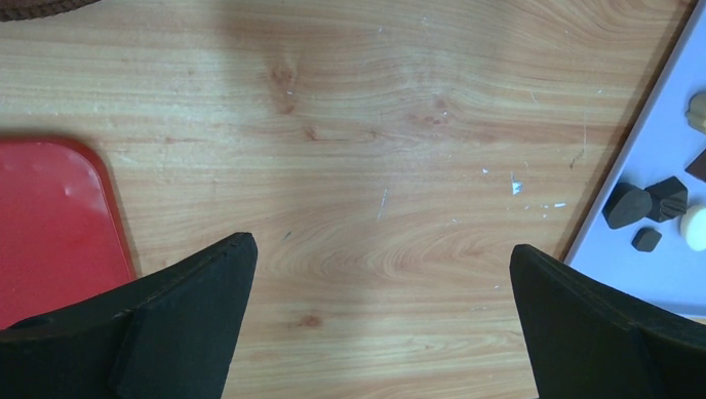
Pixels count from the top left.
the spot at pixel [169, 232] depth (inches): 11
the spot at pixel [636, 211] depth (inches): 12
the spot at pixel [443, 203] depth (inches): 12
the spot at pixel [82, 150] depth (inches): 9
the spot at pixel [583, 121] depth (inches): 11
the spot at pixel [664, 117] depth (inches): 11
